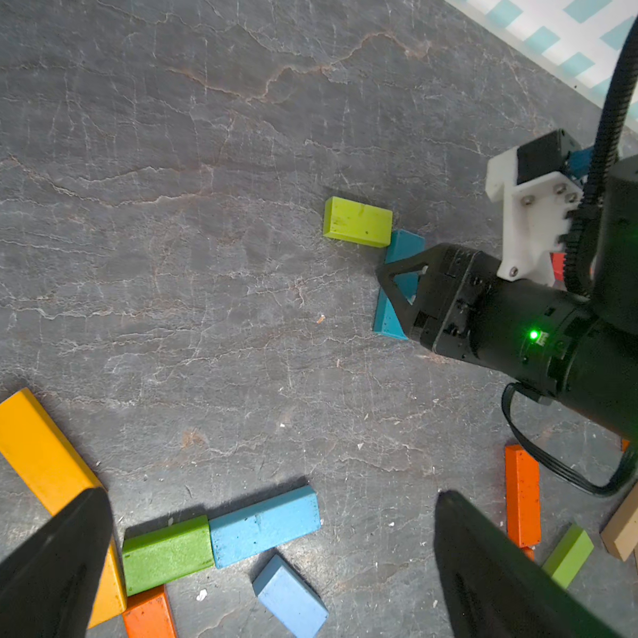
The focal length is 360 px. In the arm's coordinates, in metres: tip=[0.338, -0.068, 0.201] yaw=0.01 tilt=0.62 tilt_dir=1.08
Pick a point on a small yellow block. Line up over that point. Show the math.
Small yellow block: pixel (358, 222)
Going straight down, the gripper lands at: (190, 396)
Error right in the picture ~ 0.138 m
Error up in the picture ~ 0.133 m
Picture right, in the arm's axes = (cos(yaw), sin(yaw)) = (cos(0.01), sin(0.01)) = (1.000, 0.010)
Picture up, in the arm's axes = (-sin(yaw), cos(yaw)) = (-0.010, 1.000)
Move = error right * picture right + error up * picture up = 0.138 * (1.000, 0.010) + 0.133 * (-0.010, 1.000) = (0.137, 0.134) m
New position = tip + move = (0.338, -0.068) + (0.137, 0.134) = (0.475, 0.066) m
Distance to move = sqrt(0.137**2 + 0.134**2) = 0.192 m
Lined up to begin with (within 0.02 m)? 0.192 >= 0.02, so no
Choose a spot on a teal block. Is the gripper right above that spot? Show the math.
Teal block: pixel (408, 244)
Going straight down, the gripper lands at: (190, 396)
Error right in the picture ~ 0.187 m
Error up in the picture ~ 0.117 m
Picture right, in the arm's axes = (cos(yaw), sin(yaw)) = (cos(0.01), sin(0.01)) = (1.000, 0.010)
Picture up, in the arm's axes = (-sin(yaw), cos(yaw)) = (-0.010, 1.000)
Move = error right * picture right + error up * picture up = 0.187 * (1.000, 0.010) + 0.117 * (-0.010, 1.000) = (0.186, 0.119) m
New position = tip + move = (0.338, -0.068) + (0.186, 0.119) = (0.524, 0.051) m
Distance to move = sqrt(0.186**2 + 0.119**2) = 0.221 m
Lined up (within 0.02 m)? 0.221 >= 0.02, so no
